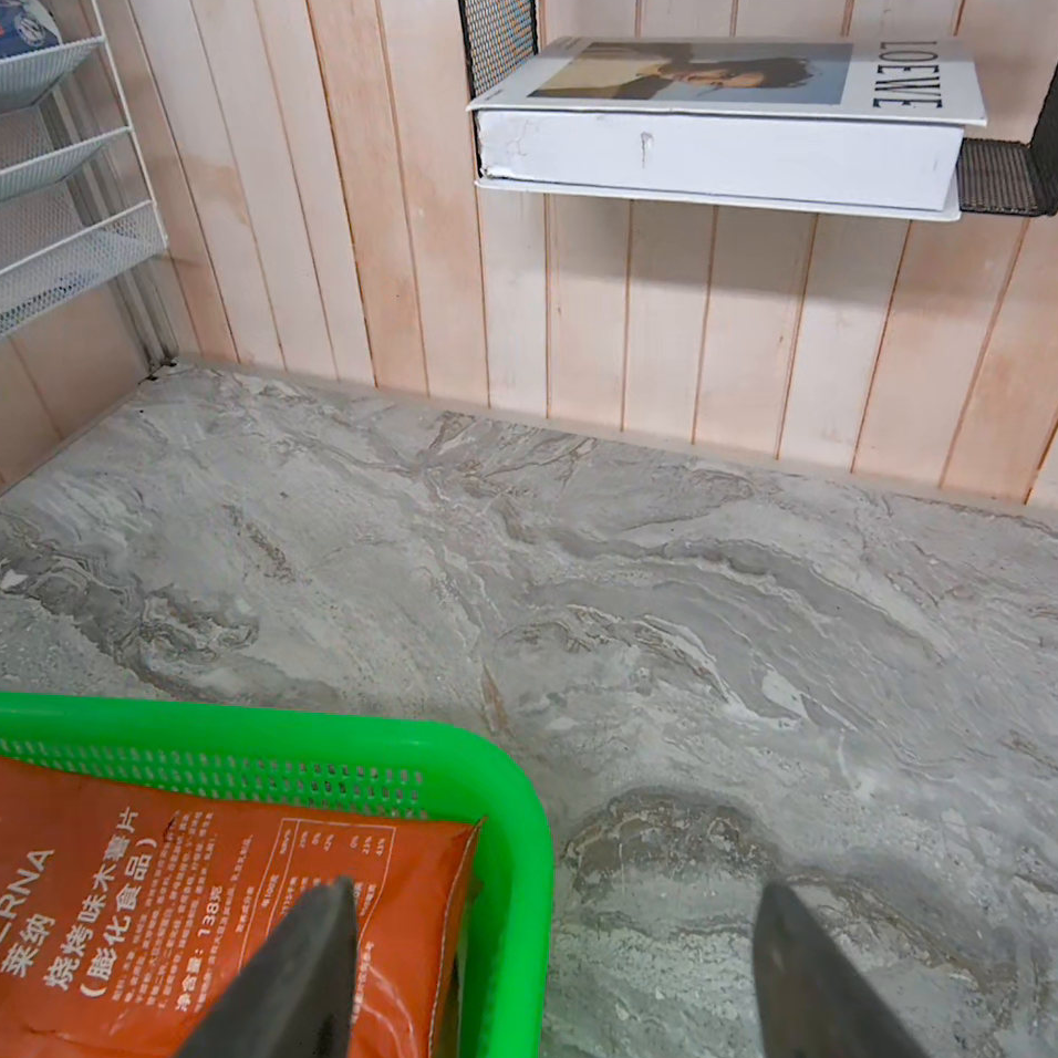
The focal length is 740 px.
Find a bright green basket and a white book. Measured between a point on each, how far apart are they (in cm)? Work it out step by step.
Bright green basket: pixel (385, 767), depth ≈ 35.8 cm
White book: pixel (820, 126), depth ≈ 38.1 cm
Difference across the image ≈ 37.0 cm
Depth difference = 38.1 - 35.8 = 2.3 cm
Straight-line distance = √(difference across the image² + depth difference²) = √(37.0² + 2.3²) = 37.1 cm
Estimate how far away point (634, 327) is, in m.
0.665
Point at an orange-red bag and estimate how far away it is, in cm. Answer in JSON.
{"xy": [82, 901], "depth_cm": 33.9}
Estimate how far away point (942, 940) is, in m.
0.370
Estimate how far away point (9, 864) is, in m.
0.349
